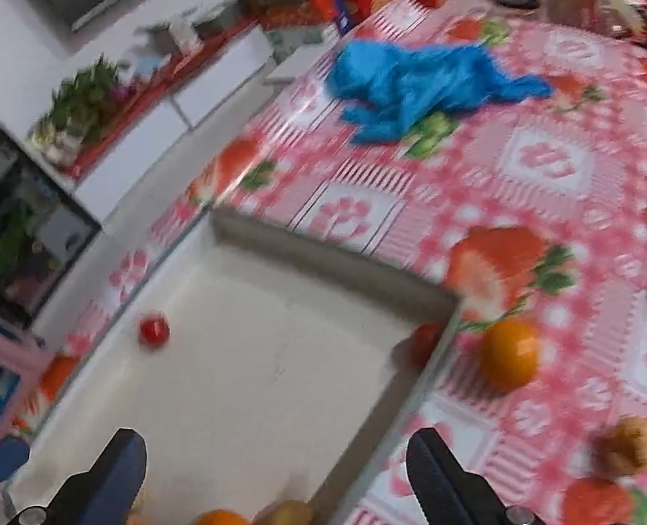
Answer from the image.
| the spot at <108, 434> depth (from camera) | 9.5 inches |
| the spot at <244, 357> z-depth | 9.8 inches |
| estimated depth of the spot at <357, 315> | 9.5 inches |
| closer to camera (the spot at <389, 364> vs the spot at <288, 180>) | The spot at <389, 364> |
